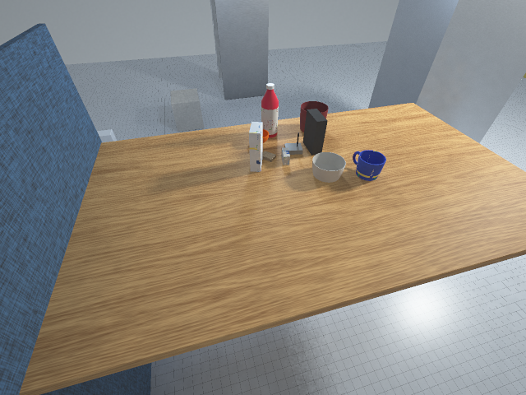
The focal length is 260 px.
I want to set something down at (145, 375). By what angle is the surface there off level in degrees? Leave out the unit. 90
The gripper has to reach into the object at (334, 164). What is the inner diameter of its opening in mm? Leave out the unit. 110
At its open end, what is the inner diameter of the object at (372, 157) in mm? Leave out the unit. 82
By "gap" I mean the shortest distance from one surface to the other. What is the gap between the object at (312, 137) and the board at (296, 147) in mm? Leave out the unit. 23
